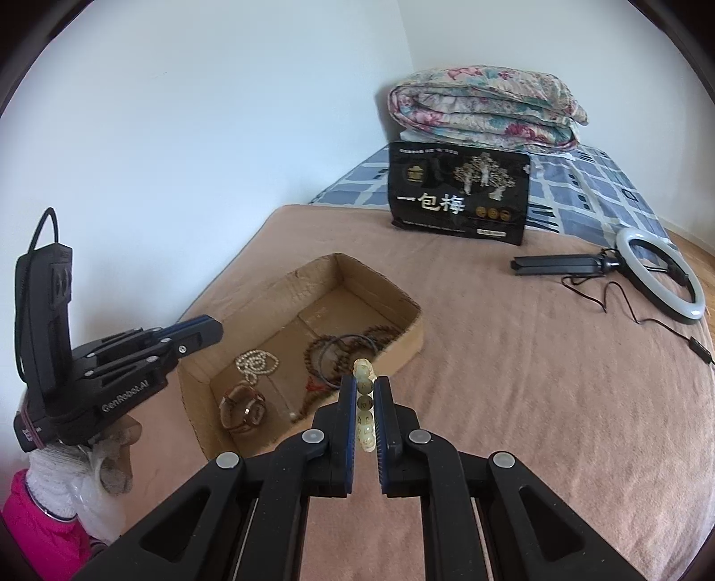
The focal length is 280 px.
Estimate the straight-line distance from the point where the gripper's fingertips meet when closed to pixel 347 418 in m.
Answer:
0.040

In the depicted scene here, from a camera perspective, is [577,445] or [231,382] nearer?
[577,445]

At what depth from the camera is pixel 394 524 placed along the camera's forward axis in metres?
0.188

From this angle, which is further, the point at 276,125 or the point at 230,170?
the point at 276,125

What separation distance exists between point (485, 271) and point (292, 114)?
23.31 inches

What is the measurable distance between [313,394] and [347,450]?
0.226 m

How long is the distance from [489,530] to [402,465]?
1.33 inches

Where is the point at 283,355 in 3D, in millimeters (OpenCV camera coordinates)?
(-97, 57, 338)

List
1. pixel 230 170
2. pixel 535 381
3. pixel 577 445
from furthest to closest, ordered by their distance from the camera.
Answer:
pixel 230 170, pixel 535 381, pixel 577 445

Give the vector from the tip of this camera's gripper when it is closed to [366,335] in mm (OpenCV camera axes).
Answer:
(7, -7, 192)

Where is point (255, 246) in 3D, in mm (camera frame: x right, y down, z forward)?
(-220, -136, 540)

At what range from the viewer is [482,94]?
25.75 inches

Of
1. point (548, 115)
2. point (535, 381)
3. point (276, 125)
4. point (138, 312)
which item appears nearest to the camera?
point (535, 381)

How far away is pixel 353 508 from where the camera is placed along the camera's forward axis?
0.205 m

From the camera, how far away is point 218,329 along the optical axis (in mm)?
192

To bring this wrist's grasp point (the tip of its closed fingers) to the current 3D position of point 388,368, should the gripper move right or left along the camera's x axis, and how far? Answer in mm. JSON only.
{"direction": "right", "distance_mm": 27}

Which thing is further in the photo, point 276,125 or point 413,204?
point 276,125

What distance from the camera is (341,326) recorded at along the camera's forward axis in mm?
347

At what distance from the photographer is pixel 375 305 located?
35.1 centimetres

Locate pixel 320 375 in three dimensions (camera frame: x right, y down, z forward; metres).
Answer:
(-0.044, 0.074, 0.303)

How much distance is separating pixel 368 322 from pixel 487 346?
14.9 centimetres

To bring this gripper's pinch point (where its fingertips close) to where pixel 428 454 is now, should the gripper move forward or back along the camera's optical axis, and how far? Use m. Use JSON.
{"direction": "back", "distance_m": 0.058}

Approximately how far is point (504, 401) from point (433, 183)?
0.340 m

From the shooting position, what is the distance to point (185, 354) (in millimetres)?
163

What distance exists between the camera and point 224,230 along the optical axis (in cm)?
50.6

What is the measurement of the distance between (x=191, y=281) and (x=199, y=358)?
237mm

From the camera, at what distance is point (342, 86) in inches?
25.87
